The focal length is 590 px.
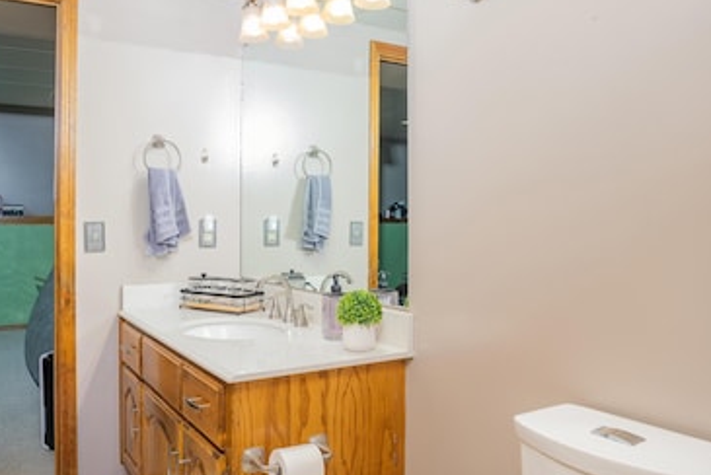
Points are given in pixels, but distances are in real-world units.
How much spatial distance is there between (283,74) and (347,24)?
54 cm

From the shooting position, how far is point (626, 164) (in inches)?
48.4

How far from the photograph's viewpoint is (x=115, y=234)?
8.28 feet

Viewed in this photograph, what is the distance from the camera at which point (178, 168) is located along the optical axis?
104 inches

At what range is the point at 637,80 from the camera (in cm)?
120

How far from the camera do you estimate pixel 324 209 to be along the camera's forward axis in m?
2.27

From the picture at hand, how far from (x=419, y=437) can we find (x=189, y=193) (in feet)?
4.99

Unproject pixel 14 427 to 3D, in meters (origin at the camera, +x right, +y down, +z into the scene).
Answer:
(-1.94, 1.08, 3.33)

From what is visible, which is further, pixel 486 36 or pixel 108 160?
pixel 108 160

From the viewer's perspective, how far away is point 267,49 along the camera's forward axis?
2587 millimetres

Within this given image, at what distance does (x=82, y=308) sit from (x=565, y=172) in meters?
2.01

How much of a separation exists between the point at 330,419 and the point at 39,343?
2221mm

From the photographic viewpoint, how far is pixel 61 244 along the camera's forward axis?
7.84 ft

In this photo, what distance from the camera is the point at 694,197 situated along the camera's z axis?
1.12 m

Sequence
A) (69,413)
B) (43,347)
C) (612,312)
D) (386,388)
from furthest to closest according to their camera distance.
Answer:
(43,347)
(69,413)
(386,388)
(612,312)

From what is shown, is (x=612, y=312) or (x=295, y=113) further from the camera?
(x=295, y=113)

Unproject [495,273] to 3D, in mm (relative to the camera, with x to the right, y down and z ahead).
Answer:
(348, 87, 1524)

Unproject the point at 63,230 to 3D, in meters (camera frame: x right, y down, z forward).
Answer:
(-1.21, -0.03, 2.39)

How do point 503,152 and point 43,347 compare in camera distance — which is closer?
point 503,152

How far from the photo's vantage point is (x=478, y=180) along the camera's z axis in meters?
1.57

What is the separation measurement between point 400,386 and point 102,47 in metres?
1.86

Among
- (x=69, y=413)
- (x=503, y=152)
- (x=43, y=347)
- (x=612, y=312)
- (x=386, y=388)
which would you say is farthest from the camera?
(x=43, y=347)

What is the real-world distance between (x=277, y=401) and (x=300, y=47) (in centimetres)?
143
